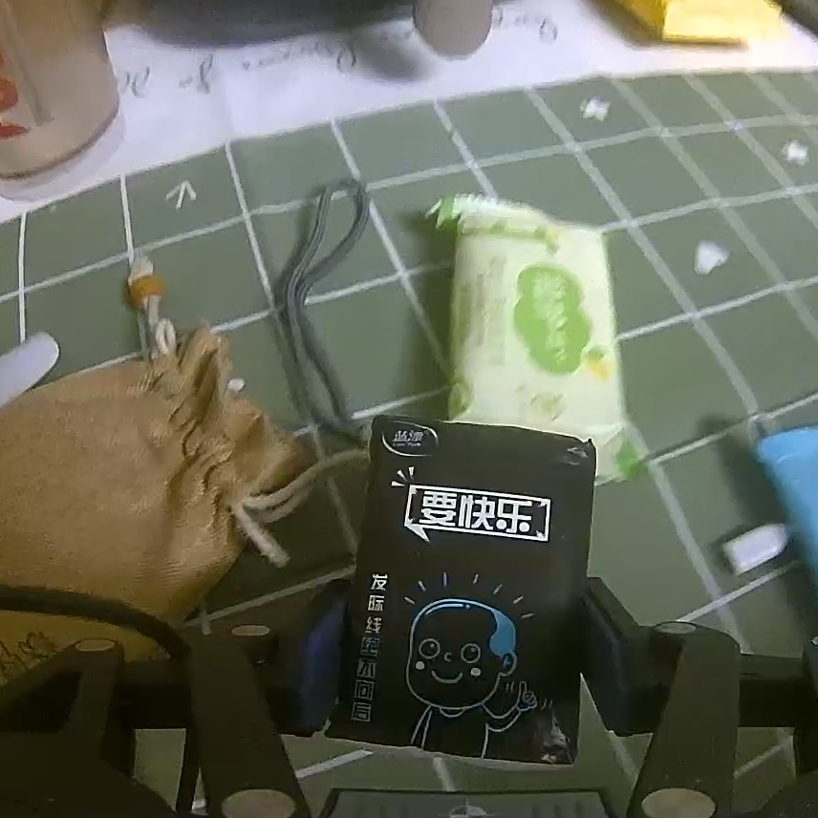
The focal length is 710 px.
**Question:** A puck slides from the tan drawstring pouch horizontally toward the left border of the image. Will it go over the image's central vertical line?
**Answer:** no

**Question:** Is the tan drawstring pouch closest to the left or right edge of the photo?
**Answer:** left

